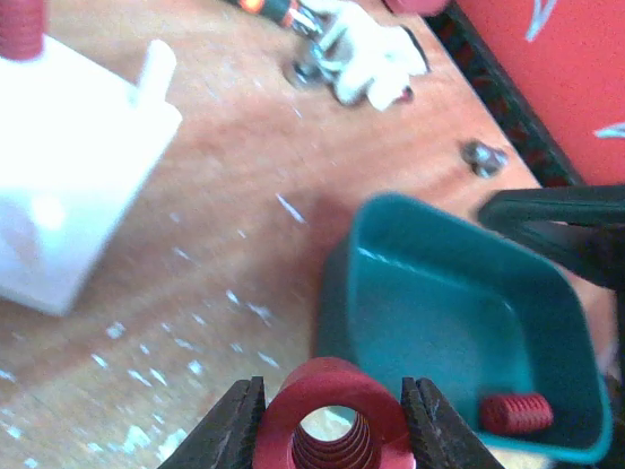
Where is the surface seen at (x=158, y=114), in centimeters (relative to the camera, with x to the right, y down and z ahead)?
(-10.6, -8.2, 30.8)

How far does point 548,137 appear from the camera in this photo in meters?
0.617

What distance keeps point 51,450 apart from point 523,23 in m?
0.702

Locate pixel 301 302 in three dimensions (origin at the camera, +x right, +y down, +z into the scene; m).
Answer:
(-0.008, 0.049, 0.318)

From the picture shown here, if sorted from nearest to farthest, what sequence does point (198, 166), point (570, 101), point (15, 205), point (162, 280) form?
point (15, 205) < point (162, 280) < point (198, 166) < point (570, 101)

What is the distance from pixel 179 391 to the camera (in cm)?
25.3

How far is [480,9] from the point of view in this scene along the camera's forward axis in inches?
25.20

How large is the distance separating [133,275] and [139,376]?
6.0 centimetres

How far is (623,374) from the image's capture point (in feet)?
0.479

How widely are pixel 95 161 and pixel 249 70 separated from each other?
0.176m

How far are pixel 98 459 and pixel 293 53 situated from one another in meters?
0.372

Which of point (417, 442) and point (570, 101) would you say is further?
point (570, 101)

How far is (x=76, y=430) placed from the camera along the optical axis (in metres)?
0.222

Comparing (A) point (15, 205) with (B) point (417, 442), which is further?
(A) point (15, 205)

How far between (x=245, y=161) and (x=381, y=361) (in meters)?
0.185

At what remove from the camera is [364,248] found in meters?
0.363

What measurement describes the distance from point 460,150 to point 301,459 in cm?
48.0

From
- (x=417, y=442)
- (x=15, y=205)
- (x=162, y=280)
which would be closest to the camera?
(x=417, y=442)

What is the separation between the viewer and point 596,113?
0.580m

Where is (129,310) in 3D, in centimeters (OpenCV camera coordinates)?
(-10.7, 4.4, 25.9)

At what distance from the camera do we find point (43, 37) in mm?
271

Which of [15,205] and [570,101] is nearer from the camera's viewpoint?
[15,205]

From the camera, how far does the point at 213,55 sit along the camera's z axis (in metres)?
0.382
